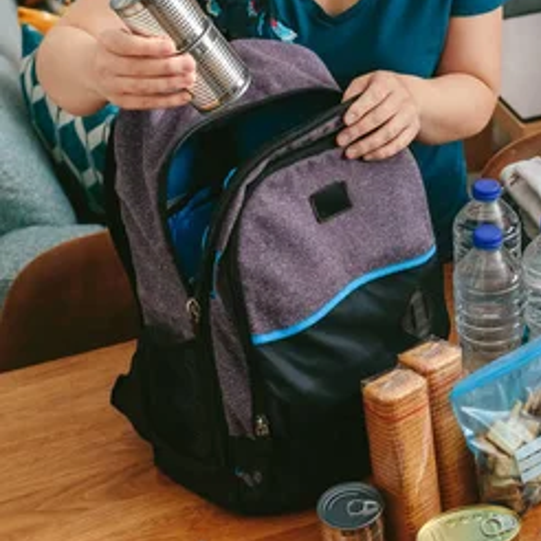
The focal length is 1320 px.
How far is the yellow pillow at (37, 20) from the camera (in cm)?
254.3
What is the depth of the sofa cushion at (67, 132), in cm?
224.0
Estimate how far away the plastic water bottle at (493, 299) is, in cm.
132.8
